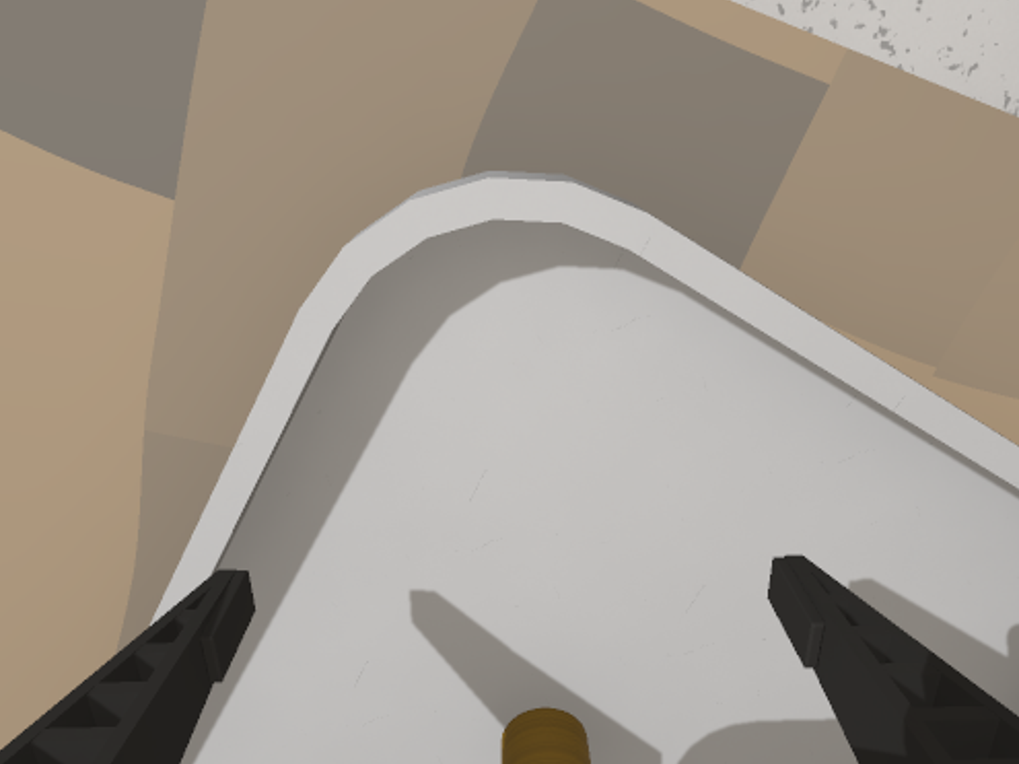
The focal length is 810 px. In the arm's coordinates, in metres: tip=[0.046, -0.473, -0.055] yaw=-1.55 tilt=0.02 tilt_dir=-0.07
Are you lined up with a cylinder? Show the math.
Cylinder: pixel (546, 754)
Spot straight below the gripper: (508, 499)
Error right in the image ≈ 0.008 m
Error up in the image ≈ -0.064 m
Image right, in the arm's axes = (cos(yaw), sin(yaw)) = (cos(-1.55), sin(-1.55)) = (0.021, -1.000)
Image up, in the arm's axes = (-sin(yaw), cos(yaw)) = (1.000, 0.021)
Move = error right × image right + error up × image up = 0.008 × (0.021, -1.000) + (-0.064) × (1.000, 0.021) = (-0.064, -0.009) m
Target = tip + move = (0.046, -0.473) + (-0.064, -0.009) = (-0.018, -0.482) m
Length of the move = √((-0.064)² + (-0.009)²) = 0.065 m
Lined up (within 0.02 m)? 0.065 ≥ 0.02, so no
